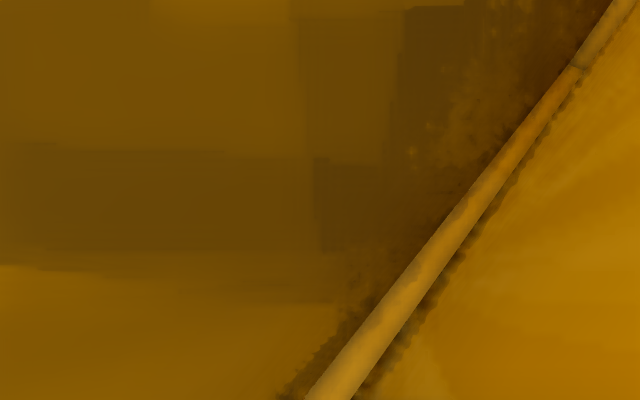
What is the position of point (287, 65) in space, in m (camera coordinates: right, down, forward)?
(-0.010, -0.042, 0.107)

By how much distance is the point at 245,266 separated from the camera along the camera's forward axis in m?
0.167

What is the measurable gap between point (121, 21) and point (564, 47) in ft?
4.299

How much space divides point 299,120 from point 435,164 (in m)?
0.336

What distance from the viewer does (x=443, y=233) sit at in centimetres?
130.7

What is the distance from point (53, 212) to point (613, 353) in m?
0.111

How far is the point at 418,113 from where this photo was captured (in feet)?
0.806

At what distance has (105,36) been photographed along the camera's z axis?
6.3 centimetres

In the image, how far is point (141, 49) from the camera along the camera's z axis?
0.070m

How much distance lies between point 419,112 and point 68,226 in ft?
0.733

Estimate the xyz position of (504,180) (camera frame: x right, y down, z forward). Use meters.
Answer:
(0.820, -0.087, 1.504)

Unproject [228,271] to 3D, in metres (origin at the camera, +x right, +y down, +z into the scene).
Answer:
(-0.042, 0.033, 0.156)

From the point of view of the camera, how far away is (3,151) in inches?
2.40

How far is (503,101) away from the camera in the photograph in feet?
1.989

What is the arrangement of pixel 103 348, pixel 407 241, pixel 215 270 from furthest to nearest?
1. pixel 407 241
2. pixel 215 270
3. pixel 103 348

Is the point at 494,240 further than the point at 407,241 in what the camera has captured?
No

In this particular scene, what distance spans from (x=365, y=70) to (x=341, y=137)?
34 mm

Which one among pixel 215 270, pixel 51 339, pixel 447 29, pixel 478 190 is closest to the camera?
pixel 51 339

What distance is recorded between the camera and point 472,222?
1.349 metres

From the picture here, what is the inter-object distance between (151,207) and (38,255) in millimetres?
27

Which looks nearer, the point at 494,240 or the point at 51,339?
the point at 51,339

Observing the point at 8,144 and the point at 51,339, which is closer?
the point at 8,144

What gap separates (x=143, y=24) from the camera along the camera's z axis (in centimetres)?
6.7
